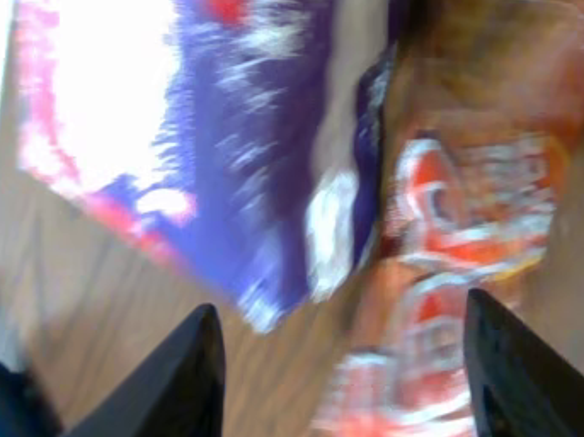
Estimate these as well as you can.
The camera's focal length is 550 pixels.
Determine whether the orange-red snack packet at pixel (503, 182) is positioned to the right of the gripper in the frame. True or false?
True.
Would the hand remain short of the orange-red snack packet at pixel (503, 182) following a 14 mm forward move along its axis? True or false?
True.
